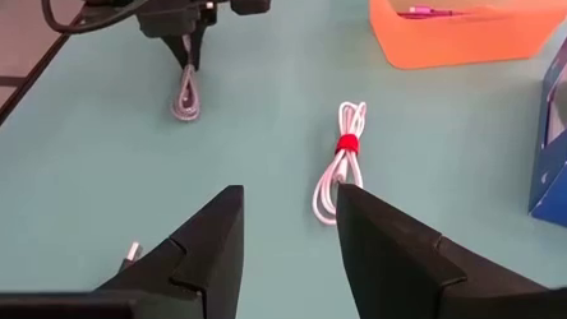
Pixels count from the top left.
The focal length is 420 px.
Which is farther from the spot the photo was taken from, the spot at column 525, row 72 or the spot at column 360, row 299? -> The spot at column 525, row 72 is the more distant one.
Give the depth of the spot at column 491, row 91 relative to the camera. Measure in m. -> Roughly 0.426 m.
Checking: how far is the spot at column 309, row 66 from my camera right now, in m? -> Around 0.458 m.
Estimate depth: the spot at column 390, row 184. Measure in m. -> Approximately 0.354 m.
is the camera less than 1.2 m away from the spot at column 346, row 24 -> yes
